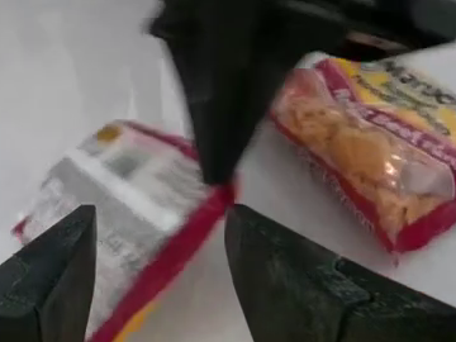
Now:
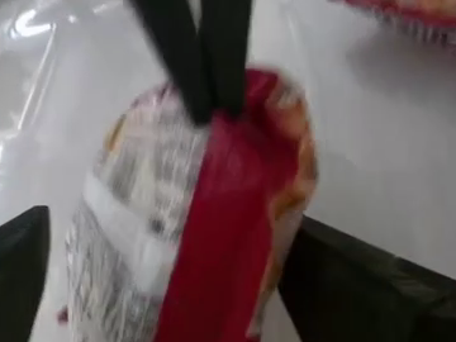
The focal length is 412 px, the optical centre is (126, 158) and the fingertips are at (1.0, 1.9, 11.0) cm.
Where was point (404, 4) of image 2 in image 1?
[282, 124]
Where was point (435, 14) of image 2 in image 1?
[295, 136]
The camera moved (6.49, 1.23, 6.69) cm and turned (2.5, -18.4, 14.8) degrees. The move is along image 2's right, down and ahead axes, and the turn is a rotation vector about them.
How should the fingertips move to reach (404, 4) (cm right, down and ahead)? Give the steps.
Match in image 1: (282, 124)
Lens distortion: small
With the camera's turn undone = (282, 124) rotated by (-2.5, 18.4, -14.8) degrees = (442, 72)
Shift in y = 72 - 4 = 68 px
Pixels from centre = 72 - 158 = -86 px
Depth = (focal length * move down - pixels from centre * move ahead) / shift = (412 * 1.23 - (-86) * 6.69) / 68 = (506.76 - (-575.34)) / 68 = 1082.1 / 68 = 15.9 cm
Right of the camera ≈ 10.9 cm
Down from the camera ≈ -6.0 cm
From the fingertips = (right, down, depth) - fingertips = (10.9, -6.0, 15.9) - (1.0, 1.9, 11.0) = (9.9, -7.9, 4.9) cm
Between the fingers? no
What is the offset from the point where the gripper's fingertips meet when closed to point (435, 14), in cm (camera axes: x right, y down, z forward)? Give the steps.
Match in image 1: (295, 136)
Lens distortion: small
With the camera's turn undone = (295, 136) rotated by (-2.5, 18.4, -14.8) degrees = (465, 80)
Shift in y = 80 - 14 = 66 px
Pixels from centre = 80 - 158 = -78 px
Depth = (focal length * move down - pixels from centre * move ahead) / shift = (412 * 1.23 - (-78) * 6.69) / 66 = (506.76 - (-521.82)) / 66 = 1028.58 / 66 = 15.6 cm
Right of the camera ≈ 11.9 cm
Down from the camera ≈ -5.5 cm
From the fingertips = (right, down, depth) - fingertips = (11.9, -5.5, 15.6) - (1.0, 1.9, 11.0) = (10.9, -7.4, 4.6) cm
Between the fingers? no
